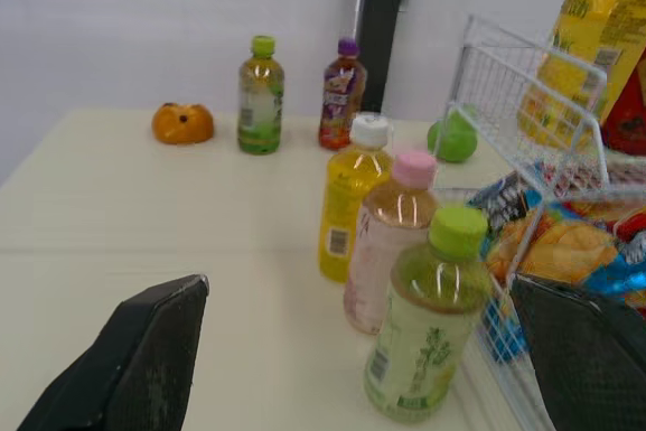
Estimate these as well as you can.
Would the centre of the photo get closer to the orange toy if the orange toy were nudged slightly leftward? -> No
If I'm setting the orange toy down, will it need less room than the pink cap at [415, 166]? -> No
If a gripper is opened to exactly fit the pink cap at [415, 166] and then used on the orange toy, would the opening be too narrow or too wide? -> Too narrow
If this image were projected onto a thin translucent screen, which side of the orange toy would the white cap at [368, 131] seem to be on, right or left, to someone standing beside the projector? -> Right
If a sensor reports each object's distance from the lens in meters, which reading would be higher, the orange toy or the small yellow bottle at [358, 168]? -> The orange toy
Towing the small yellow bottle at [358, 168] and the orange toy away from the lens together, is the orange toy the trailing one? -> No
